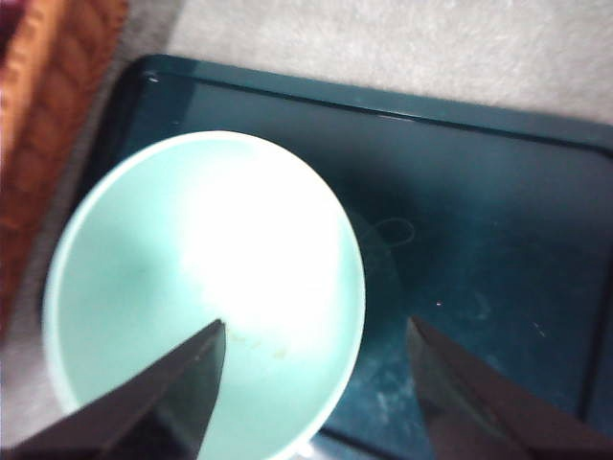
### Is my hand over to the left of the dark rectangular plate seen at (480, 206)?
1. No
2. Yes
2.

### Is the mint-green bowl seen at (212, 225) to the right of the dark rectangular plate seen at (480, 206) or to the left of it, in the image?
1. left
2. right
1.

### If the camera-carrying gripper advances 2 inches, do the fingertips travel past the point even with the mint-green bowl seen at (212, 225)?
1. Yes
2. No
2.

